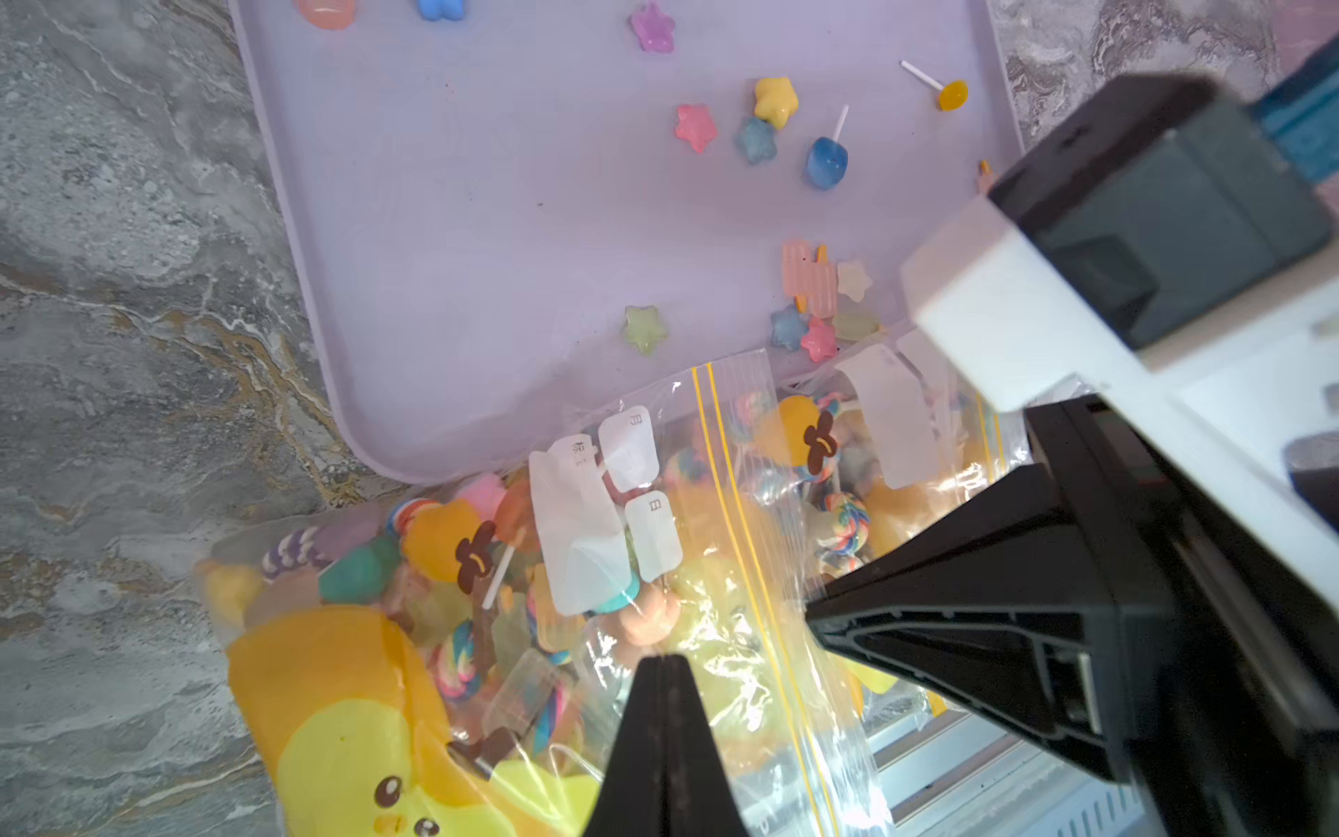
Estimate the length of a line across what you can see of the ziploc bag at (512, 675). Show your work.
Actual size ≈ 17.5 cm
Edges: (257, 744), (802, 597)
Size in the image = sqrt((802 - 257)^2 + (744 - 597)^2) = 564 px
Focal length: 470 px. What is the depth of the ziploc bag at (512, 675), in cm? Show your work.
Depth = focal length * actual size / size in the image = 470 * 17.5 / 564 = 14.6 cm
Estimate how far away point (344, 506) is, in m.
0.181
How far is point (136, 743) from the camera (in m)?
0.160
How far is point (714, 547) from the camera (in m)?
0.164
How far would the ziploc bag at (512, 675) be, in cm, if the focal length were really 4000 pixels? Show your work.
Depth = focal length * actual size / size in the image = 4000 * 17.5 / 564 = 124.1 cm
